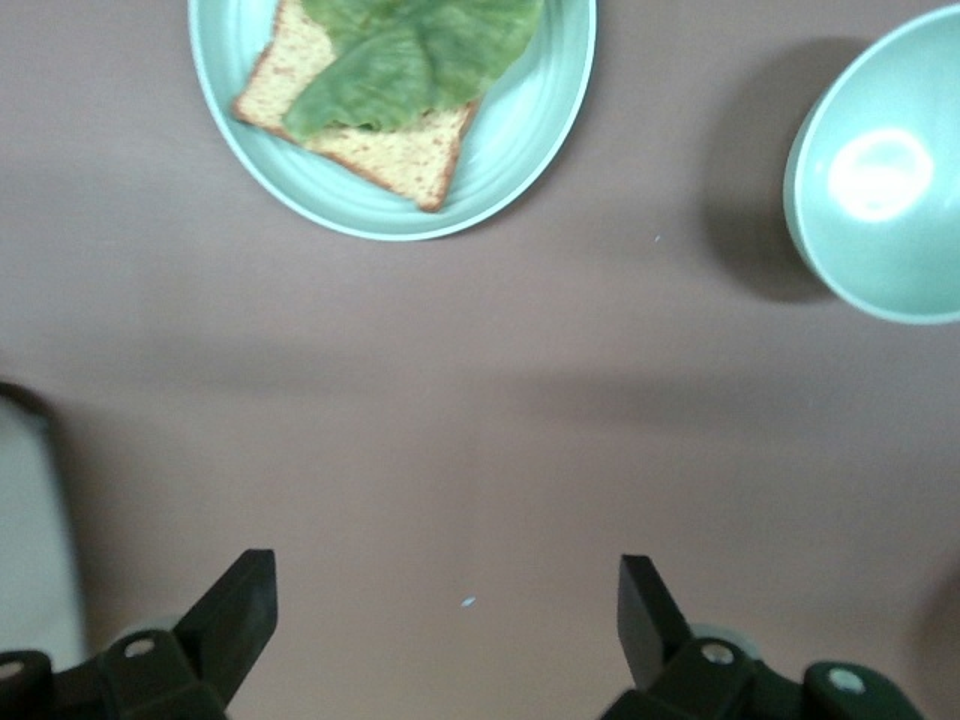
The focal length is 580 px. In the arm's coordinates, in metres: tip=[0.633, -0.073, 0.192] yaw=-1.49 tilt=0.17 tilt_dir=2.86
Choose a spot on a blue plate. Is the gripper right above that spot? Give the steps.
Blue plate: pixel (528, 111)
Going straight down, the gripper lands at: (486, 391)
Error right in the picture ~ 0.027 m
Error up in the picture ~ 0.154 m
Picture right, in the arm's axes = (cos(yaw), sin(yaw)) = (cos(-1.49), sin(-1.49)) = (0.081, -0.997)
Picture up, in the arm's axes = (-sin(yaw), cos(yaw)) = (0.997, 0.081)
Move = error right * picture right + error up * picture up = 0.027 * (0.081, -0.997) + 0.154 * (0.997, 0.081) = (0.156, -0.014) m
New position = tip + move = (0.633, -0.073) + (0.156, -0.014) = (0.789, -0.087) m
Length of the move = sqrt(0.156**2 + (-0.014)**2) = 0.157 m
Lined up (within 0.02 m)? 0.157 >= 0.02, so no
